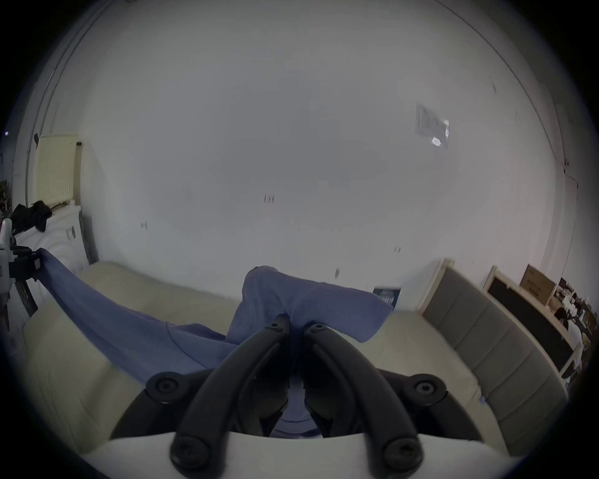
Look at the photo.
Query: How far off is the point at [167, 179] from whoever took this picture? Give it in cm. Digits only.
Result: 60.8
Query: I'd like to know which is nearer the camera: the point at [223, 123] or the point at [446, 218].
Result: point at [223, 123]
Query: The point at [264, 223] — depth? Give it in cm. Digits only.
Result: 68.9
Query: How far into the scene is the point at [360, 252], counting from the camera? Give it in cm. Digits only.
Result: 74.6
